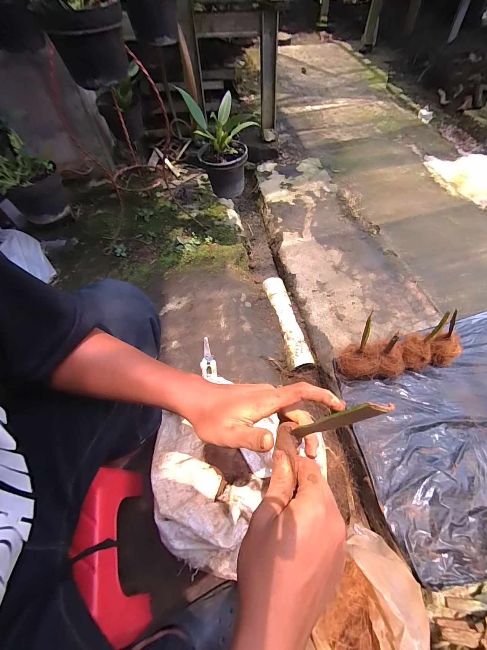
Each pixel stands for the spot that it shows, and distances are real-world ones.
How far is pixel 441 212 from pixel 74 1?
55.59 inches

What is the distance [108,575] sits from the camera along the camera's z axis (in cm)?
48.8

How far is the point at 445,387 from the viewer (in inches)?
30.17

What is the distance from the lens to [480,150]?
5.256 ft

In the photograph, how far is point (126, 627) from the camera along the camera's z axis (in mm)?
481

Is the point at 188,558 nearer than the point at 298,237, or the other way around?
the point at 188,558

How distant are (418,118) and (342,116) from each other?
1.670ft

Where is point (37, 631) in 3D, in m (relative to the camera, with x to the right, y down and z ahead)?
(-0.218, 0.326, 0.307)

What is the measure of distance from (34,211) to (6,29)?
0.442 metres

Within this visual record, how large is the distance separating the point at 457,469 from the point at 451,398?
187mm

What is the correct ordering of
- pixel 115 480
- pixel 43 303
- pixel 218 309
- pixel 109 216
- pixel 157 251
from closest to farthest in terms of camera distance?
pixel 43 303, pixel 115 480, pixel 218 309, pixel 157 251, pixel 109 216

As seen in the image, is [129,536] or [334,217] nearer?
[129,536]

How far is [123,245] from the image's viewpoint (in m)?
1.200

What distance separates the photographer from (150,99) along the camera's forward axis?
152.4cm

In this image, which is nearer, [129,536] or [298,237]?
[129,536]

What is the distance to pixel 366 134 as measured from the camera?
1743 mm

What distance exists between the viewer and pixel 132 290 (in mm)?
467

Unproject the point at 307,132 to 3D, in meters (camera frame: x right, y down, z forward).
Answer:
(0.411, -1.202, 1.804)

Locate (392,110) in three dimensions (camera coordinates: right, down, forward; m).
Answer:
(1.029, -1.473, 1.938)

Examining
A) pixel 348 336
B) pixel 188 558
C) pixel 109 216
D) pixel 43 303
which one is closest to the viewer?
pixel 43 303

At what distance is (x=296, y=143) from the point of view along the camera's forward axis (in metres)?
1.745

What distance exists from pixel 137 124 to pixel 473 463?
5.480ft

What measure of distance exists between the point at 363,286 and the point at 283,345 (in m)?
0.379
